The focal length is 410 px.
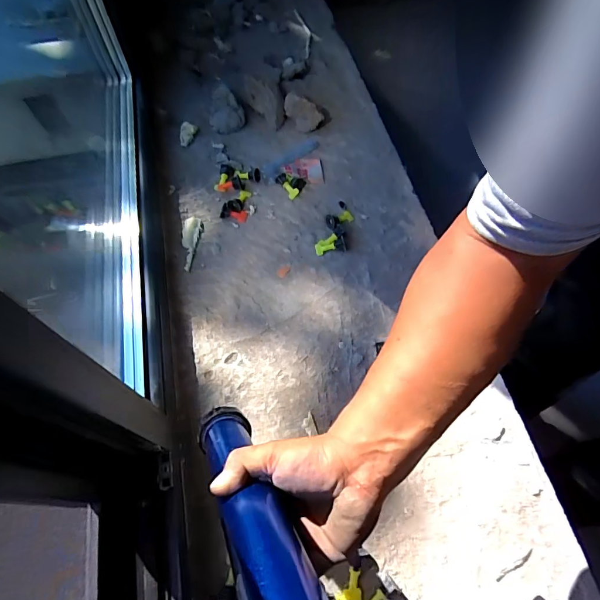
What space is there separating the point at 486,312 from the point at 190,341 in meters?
0.57

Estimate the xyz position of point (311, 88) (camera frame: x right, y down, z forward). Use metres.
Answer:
(0.032, -0.571, 1.108)

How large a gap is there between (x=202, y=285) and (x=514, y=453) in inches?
25.01

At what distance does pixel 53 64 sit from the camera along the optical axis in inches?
72.46

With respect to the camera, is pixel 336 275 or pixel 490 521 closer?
pixel 490 521

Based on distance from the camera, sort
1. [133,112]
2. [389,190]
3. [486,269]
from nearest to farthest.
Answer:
[486,269] → [389,190] → [133,112]

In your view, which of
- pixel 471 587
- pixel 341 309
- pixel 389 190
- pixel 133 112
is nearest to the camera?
pixel 471 587

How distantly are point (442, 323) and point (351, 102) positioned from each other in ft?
3.03

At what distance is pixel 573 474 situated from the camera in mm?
833

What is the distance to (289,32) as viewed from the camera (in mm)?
1238

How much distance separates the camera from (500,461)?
2.199 ft

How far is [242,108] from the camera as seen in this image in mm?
1047

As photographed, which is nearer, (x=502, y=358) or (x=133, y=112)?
(x=502, y=358)

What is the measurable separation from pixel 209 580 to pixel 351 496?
0.44 metres

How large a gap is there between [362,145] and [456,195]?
88.7 centimetres

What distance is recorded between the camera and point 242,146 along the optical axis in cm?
101.6

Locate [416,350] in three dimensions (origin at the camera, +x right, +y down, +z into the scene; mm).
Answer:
(103, 44, 363)

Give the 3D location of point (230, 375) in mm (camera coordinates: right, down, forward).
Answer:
(-125, 136, 751)

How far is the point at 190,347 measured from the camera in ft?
2.56

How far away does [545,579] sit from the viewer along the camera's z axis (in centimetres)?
60.3

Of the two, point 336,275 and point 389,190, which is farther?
point 389,190

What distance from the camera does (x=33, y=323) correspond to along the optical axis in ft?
1.15

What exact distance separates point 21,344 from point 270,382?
463mm
